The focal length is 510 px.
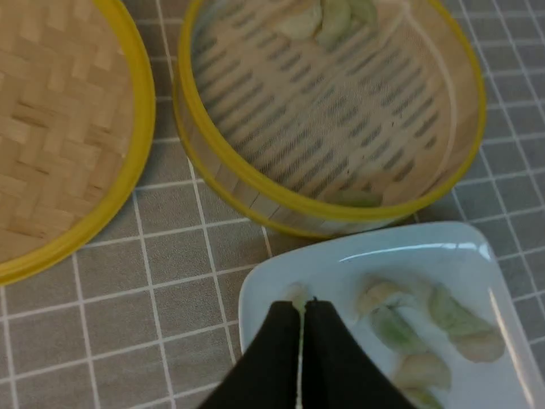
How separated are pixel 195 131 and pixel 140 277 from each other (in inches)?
4.48

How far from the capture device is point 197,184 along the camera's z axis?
0.415m

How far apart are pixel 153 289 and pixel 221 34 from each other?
0.723 ft

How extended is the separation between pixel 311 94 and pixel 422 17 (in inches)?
5.25

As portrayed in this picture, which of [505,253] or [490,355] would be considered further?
[505,253]

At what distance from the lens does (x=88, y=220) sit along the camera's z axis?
368 millimetres

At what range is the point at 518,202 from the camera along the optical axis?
1.606ft

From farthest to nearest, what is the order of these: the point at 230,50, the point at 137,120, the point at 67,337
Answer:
1. the point at 230,50
2. the point at 137,120
3. the point at 67,337

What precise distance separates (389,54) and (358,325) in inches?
9.88

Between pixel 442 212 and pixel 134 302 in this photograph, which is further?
pixel 442 212

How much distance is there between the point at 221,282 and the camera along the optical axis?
1.283 feet

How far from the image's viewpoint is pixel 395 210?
0.378 m

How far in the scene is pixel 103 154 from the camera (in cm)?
38.1

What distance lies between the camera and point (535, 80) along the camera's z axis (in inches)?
21.86

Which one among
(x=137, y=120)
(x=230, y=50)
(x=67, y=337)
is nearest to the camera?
(x=67, y=337)

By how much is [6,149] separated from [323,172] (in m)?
0.235

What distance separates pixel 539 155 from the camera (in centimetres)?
51.8

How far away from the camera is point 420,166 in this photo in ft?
1.441

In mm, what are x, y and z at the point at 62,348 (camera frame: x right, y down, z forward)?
(-141, 97, 349)

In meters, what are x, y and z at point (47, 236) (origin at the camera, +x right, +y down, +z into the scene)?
(-0.156, 0.022, 0.364)

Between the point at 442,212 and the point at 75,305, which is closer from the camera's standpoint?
the point at 75,305

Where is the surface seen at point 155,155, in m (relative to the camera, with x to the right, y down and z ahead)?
(-0.094, -0.039, 0.416)

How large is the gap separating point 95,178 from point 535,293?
0.389 m
